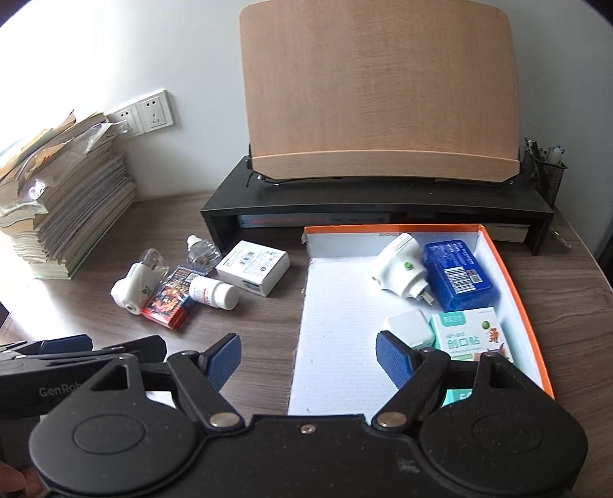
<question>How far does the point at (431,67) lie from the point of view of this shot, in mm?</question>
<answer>276</answer>
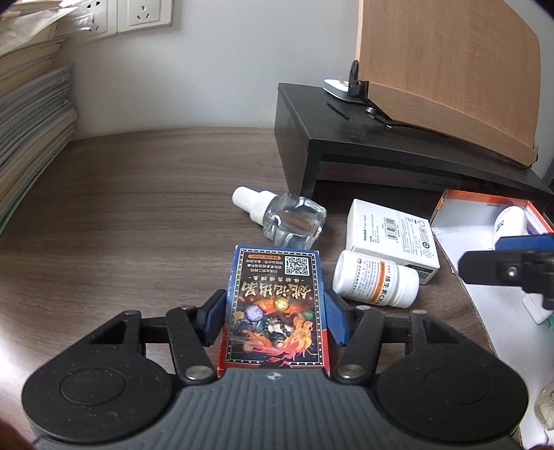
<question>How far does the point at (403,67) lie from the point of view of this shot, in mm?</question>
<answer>204</answer>
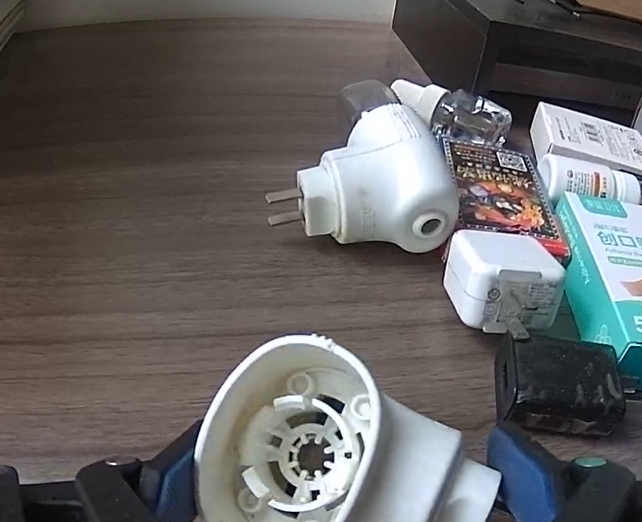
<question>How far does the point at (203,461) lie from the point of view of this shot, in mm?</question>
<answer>115</answer>
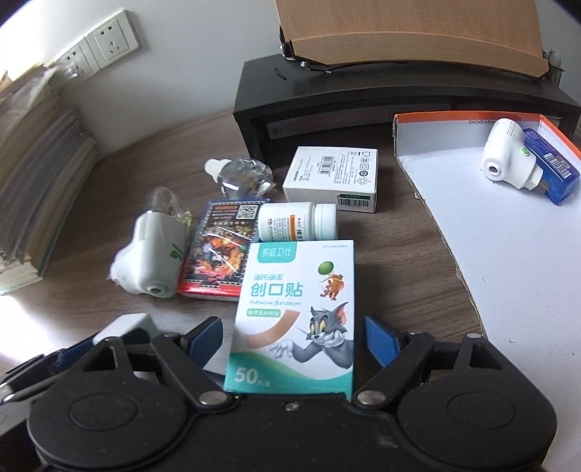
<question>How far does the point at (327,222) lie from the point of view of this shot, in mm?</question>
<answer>186</answer>
